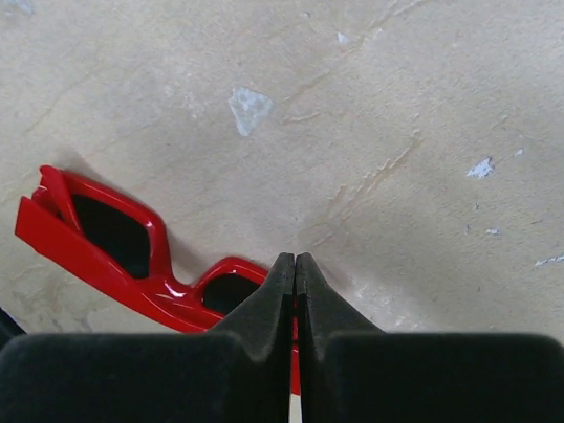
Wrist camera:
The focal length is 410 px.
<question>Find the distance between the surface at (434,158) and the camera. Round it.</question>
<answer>roughly 6 inches</answer>
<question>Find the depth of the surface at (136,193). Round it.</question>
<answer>roughly 7 inches</answer>
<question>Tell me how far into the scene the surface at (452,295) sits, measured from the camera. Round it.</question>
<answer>roughly 6 inches</answer>
